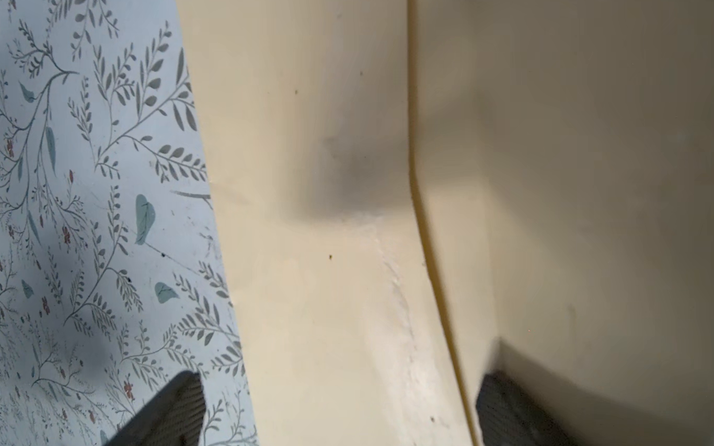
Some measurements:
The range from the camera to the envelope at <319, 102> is 111 mm.
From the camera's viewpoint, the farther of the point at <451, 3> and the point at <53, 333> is the point at <53, 333>.
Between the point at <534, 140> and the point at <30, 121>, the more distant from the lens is the point at <30, 121>.
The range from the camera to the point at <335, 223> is 118 mm.
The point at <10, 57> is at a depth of 240 mm.
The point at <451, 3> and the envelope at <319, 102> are 47 mm apart.
